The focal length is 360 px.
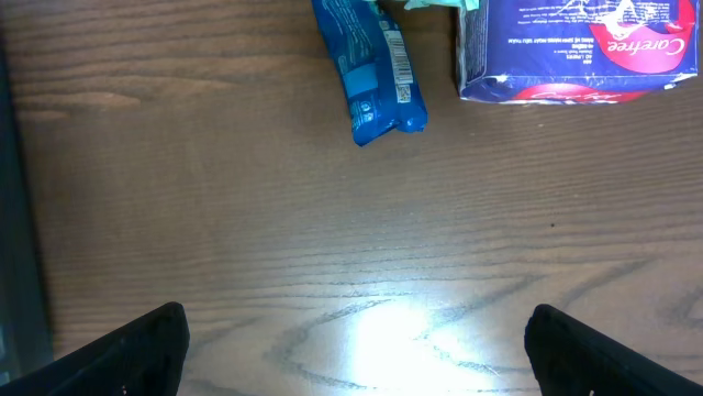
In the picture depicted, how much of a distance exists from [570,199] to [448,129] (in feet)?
0.347

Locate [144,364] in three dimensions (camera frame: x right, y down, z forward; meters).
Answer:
(-0.048, 0.038, 0.081)

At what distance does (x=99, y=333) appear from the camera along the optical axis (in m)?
0.289

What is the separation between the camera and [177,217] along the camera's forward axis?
0.279m

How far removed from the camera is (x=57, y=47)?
27.5 centimetres

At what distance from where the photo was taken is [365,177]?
0.891 ft

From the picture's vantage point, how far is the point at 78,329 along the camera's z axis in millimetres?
289

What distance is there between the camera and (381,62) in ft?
0.758

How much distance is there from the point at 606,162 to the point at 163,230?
344 mm

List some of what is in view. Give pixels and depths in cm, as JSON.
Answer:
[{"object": "blue packet", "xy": [368, 72], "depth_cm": 23.2}]

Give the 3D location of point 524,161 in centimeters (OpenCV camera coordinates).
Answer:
(12.7, -2.8, 26.6)

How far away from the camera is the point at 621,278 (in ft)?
0.880

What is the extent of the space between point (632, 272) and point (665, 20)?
17.4 centimetres

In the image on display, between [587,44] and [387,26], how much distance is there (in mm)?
120

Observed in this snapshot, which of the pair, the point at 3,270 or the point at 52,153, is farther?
the point at 52,153

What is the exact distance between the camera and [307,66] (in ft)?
0.879

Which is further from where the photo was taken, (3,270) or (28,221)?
(28,221)
